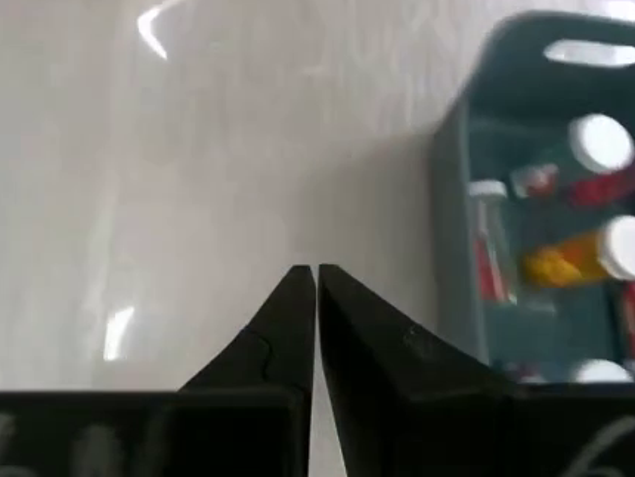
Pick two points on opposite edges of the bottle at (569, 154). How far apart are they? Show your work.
Real size ≈ 5.7 cm
Opposite edges: (511, 175), (628, 134)
Size in the image = √((628 − 511)² + (175 − 134)²) = 124 px
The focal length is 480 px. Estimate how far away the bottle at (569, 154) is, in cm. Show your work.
Distance from the camera = focal length × real size / size in the image = 480 × 5.7 / 124 = 22.1 cm
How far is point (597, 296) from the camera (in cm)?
25.8
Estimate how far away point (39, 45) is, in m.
0.25
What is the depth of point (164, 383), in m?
0.21
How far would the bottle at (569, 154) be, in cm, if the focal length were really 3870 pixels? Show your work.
Distance from the camera = focal length × real size / size in the image = 3870 × 5.7 / 124 = 177.9 cm
